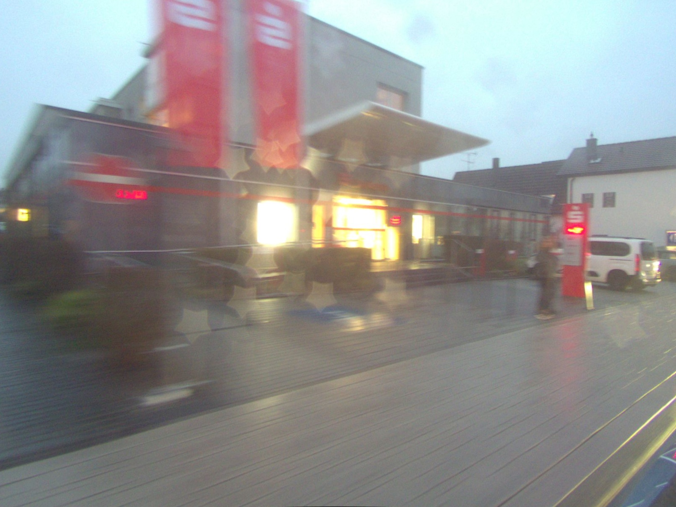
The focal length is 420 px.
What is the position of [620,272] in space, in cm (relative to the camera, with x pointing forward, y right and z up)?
(1456, 977, -64)

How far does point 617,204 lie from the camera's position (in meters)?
27.8

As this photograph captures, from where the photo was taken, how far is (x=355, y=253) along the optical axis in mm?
11565

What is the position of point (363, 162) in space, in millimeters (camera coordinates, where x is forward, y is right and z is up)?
(17957, 1088, 3767)

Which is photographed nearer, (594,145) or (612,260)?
(612,260)

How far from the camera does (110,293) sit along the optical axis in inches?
165

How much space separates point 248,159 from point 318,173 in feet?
8.81

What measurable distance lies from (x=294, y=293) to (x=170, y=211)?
165 inches

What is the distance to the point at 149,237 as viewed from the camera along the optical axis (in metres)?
10.8

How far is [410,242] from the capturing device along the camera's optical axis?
17705 millimetres

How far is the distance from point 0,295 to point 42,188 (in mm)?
5924

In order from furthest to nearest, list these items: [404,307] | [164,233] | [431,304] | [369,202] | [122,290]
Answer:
[369,202], [164,233], [431,304], [404,307], [122,290]

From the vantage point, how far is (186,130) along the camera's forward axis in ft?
12.3

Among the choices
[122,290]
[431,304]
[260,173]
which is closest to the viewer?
[122,290]

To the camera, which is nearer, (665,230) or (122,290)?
(122,290)

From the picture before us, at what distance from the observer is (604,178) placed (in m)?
28.2

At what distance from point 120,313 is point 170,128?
6.47 ft

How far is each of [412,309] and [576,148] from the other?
31.0 metres

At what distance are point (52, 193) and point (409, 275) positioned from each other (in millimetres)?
10032

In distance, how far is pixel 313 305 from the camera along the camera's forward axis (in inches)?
336

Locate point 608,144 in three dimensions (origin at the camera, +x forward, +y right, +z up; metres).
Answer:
(31.17, 20.08, 7.79)

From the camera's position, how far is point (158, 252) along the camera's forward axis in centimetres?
1099

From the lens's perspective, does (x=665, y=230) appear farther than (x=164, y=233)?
Yes
